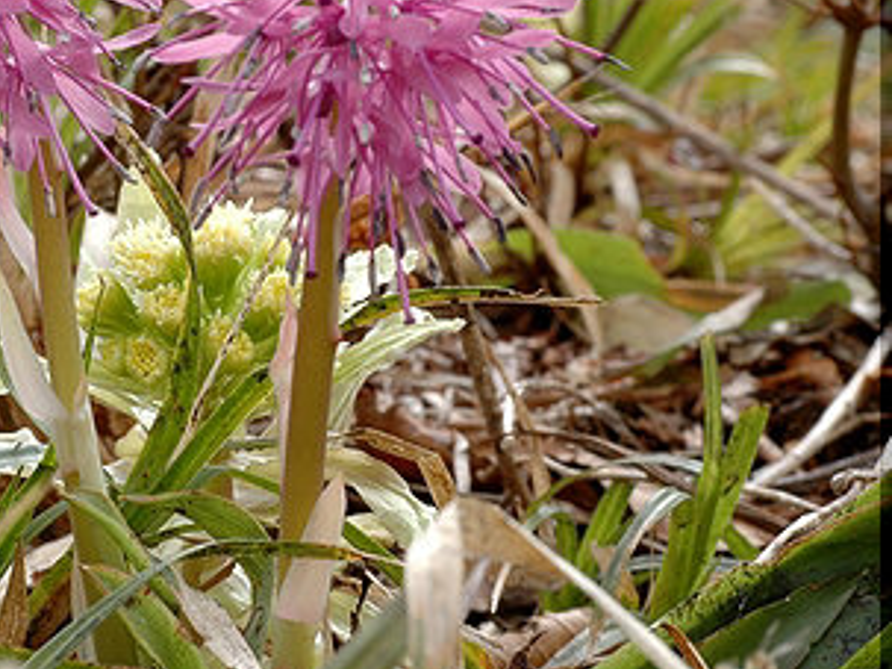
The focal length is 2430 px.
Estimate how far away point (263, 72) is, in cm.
31.4
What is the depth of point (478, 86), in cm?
31.5
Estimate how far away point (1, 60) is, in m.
0.329
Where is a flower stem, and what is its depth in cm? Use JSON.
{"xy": [75, 402], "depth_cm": 35.5}
